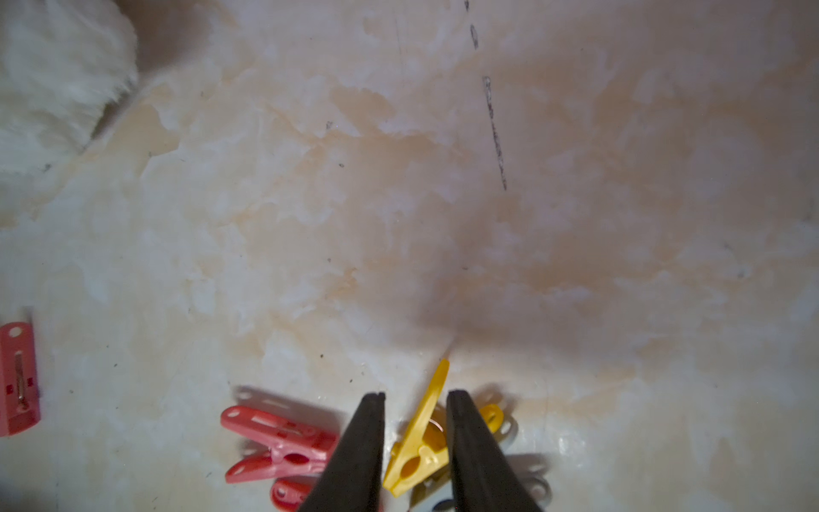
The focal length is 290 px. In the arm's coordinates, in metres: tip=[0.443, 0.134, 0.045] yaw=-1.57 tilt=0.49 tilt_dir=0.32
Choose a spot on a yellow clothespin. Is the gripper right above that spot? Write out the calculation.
Yellow clothespin: at (421, 442)
Going straight down, the gripper lands at: (433, 384)
Error right in the picture: about -0.005 m
Error up in the picture: about -0.022 m
Picture right, in the arm's axes = (cos(yaw), sin(yaw)) = (cos(-1.57), sin(-1.57)) = (0.001, -1.000)
Picture up, in the arm's axes = (-sin(yaw), cos(yaw)) = (1.000, 0.001)
Move = error right * picture right + error up * picture up = -0.005 * (0.001, -1.000) + (-0.022) * (1.000, 0.001) = (-0.022, 0.005) m
New position = tip + move = (0.443, 0.134) + (-0.022, 0.005) = (0.421, 0.139) m
Distance to move = sqrt((-0.022)^2 + 0.005^2) = 0.023 m
Lined up (within 0.02 m)? 0.023 >= 0.02, so no
